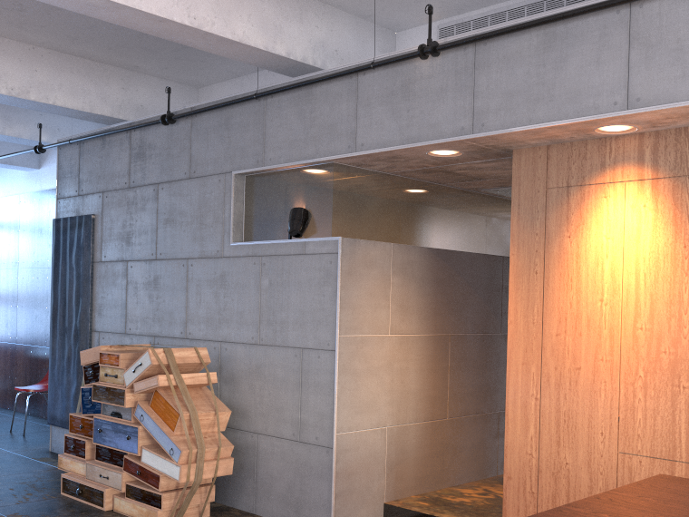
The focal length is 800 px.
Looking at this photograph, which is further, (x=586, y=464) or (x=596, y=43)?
(x=586, y=464)

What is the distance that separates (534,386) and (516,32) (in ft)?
7.12

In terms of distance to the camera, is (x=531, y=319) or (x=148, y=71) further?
(x=148, y=71)

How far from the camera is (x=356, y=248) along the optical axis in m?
5.85

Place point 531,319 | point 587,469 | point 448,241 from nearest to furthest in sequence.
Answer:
point 587,469 < point 531,319 < point 448,241

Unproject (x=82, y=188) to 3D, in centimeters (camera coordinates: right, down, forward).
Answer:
(-269, -72, 844)

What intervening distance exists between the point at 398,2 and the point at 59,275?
15.5ft

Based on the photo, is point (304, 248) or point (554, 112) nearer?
point (554, 112)

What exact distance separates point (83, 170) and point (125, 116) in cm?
74

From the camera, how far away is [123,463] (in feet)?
20.4

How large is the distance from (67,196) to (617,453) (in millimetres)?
6337

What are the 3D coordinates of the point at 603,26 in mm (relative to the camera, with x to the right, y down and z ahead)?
(1402, -1252, 4392)

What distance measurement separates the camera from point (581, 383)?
4.85 meters

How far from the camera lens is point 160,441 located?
588 cm

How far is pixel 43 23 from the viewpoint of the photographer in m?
7.00

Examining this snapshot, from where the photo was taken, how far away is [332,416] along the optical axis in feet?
18.6

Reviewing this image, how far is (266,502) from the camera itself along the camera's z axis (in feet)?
20.1

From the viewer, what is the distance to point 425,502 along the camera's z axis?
19.7 feet

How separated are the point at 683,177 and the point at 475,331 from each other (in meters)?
2.72

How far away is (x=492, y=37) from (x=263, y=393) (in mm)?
3131

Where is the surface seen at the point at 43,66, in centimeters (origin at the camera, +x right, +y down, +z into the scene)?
(-279, -177, 768)

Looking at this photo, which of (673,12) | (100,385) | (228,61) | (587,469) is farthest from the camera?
(228,61)

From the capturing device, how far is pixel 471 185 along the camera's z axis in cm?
690
